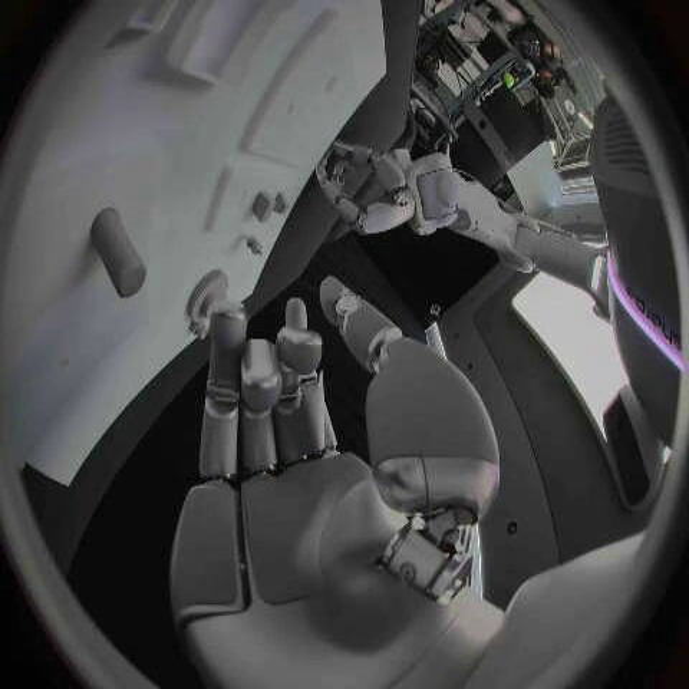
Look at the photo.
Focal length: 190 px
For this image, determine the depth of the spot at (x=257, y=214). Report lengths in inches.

6.9 in

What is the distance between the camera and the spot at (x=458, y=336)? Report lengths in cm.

254.8 cm

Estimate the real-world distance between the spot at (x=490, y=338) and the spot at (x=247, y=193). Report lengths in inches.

111.0 in

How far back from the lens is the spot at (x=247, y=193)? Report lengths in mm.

150 mm

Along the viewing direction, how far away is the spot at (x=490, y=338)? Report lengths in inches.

82.1 in

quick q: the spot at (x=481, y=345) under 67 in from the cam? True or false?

false

